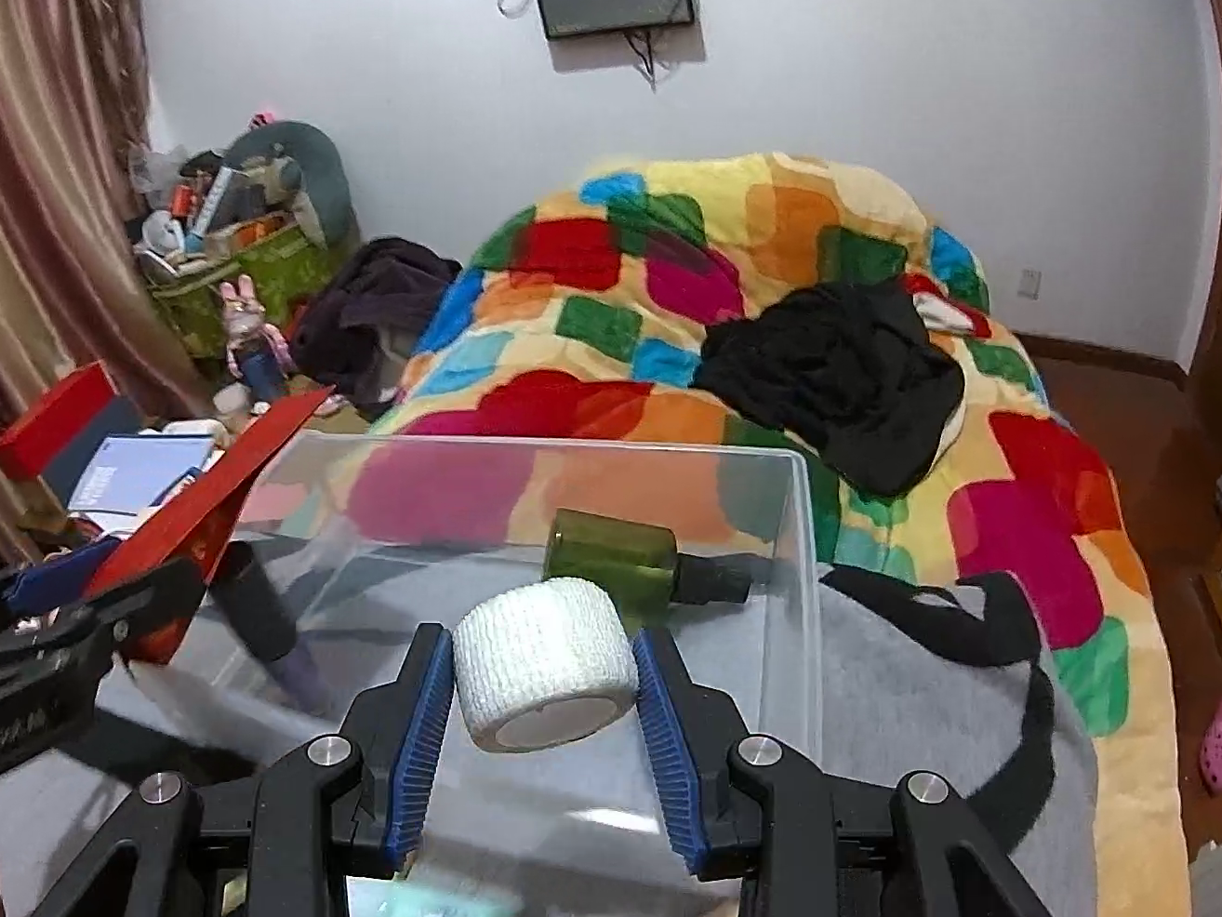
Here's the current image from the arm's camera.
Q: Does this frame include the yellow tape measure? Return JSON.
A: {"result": false}
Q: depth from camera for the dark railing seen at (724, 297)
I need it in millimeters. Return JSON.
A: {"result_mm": null}
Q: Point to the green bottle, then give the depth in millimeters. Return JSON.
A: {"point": [611, 549], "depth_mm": 236}
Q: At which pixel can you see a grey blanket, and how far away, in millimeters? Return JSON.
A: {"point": [923, 702], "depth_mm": 185}
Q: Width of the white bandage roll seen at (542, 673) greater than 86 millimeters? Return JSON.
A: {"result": false}
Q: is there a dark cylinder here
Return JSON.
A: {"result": true}
